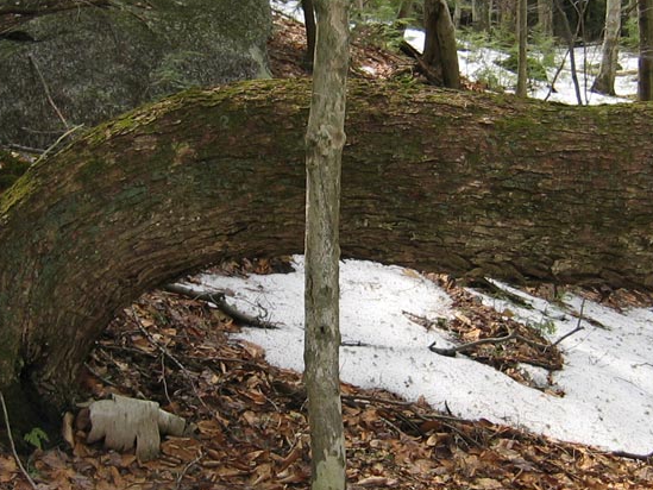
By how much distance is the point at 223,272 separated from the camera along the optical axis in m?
6.19

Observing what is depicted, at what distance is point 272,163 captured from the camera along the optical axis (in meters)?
3.89

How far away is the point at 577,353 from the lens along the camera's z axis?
636 cm

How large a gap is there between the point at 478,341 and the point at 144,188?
296 cm

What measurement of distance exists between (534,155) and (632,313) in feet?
14.2

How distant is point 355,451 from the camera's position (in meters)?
4.57

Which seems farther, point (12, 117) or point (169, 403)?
point (12, 117)

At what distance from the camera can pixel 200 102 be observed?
4012 mm

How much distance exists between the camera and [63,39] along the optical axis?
24.3 feet

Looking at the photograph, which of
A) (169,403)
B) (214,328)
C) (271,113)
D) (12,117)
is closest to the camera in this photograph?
(271,113)

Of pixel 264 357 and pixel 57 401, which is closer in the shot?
pixel 57 401

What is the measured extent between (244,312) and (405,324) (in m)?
1.16

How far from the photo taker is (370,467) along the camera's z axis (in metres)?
4.42

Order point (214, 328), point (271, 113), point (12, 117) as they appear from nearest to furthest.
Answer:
point (271, 113), point (214, 328), point (12, 117)

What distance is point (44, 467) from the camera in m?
3.87

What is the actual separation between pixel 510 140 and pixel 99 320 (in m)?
2.06

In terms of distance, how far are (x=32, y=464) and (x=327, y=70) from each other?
215 cm

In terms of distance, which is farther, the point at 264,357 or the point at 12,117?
the point at 12,117

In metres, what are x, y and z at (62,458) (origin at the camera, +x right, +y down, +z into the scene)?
(-1.17, 0.95, 3.96)

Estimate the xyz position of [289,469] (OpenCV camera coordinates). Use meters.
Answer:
(-0.18, 1.10, 4.29)

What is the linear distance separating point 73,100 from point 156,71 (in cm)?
69

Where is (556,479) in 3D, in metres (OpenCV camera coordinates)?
(1.23, 1.26, 4.63)

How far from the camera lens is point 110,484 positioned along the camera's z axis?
387cm
